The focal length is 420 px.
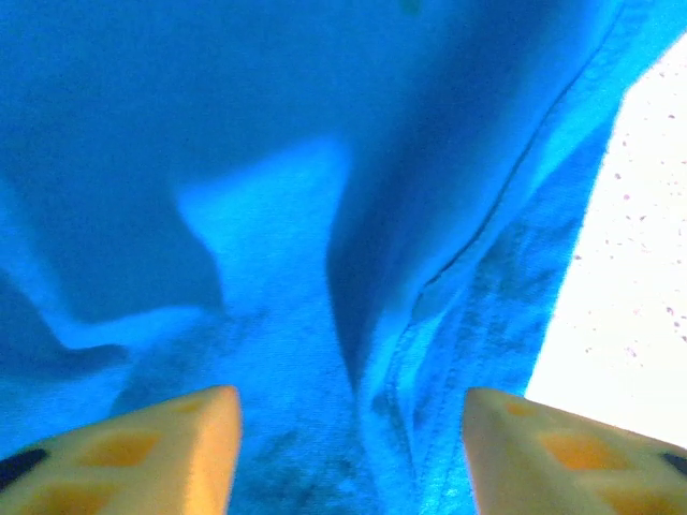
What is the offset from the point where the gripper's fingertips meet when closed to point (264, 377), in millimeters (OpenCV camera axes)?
(-26, 4, 40)

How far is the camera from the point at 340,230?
5.84 inches

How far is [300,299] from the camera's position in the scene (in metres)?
0.14

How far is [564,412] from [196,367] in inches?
3.96

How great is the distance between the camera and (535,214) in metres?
0.17

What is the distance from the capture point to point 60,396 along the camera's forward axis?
11.5 cm

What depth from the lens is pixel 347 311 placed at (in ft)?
0.47

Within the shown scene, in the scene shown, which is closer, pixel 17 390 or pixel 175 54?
pixel 17 390

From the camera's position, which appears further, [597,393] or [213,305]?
[597,393]

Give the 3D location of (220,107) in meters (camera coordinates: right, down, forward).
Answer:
(-0.044, -0.053, 0.148)

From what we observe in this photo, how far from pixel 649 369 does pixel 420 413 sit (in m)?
0.10

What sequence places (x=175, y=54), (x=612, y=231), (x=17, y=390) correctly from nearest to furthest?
(x=17, y=390)
(x=175, y=54)
(x=612, y=231)

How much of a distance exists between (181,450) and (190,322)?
0.07 m

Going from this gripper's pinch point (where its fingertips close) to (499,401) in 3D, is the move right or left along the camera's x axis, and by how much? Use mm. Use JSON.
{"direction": "right", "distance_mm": 29}

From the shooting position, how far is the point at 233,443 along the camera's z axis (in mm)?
89

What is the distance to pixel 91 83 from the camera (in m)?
0.15

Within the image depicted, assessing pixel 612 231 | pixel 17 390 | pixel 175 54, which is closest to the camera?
pixel 17 390

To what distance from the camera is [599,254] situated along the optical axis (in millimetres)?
173

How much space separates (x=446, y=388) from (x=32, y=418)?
12.4 cm

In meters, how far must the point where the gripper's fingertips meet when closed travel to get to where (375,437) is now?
0.05

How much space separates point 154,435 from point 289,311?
0.07m

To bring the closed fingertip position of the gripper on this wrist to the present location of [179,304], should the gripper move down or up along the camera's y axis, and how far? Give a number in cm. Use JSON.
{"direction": "up", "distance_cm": 2.0}

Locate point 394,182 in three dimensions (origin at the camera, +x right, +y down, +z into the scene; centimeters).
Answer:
(1.9, -2.7, 15.4)

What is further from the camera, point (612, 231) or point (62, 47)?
point (612, 231)

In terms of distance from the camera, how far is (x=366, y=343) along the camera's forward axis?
0.14 meters

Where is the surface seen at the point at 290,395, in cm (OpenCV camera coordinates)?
(-1.7, 4.4, 13.3)

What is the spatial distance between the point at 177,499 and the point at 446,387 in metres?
0.10
